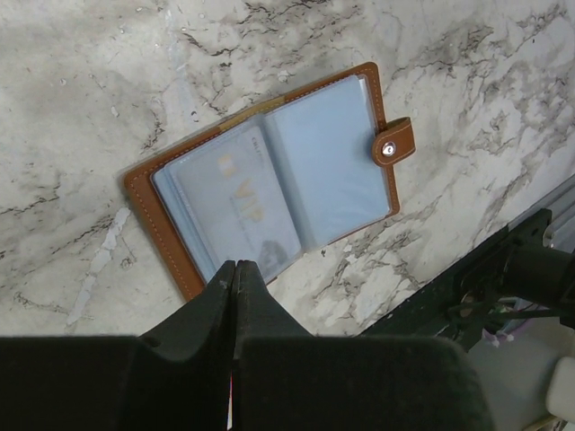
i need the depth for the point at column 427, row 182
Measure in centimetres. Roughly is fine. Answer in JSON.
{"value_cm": 34}
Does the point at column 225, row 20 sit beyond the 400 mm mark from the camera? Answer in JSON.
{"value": false}
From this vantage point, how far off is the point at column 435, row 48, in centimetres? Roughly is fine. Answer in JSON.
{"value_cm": 31}
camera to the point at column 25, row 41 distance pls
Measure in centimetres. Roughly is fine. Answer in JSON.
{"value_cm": 15}
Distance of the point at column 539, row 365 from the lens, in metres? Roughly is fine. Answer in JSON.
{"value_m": 0.64}
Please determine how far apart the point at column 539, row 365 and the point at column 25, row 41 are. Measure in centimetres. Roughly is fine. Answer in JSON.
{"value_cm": 77}
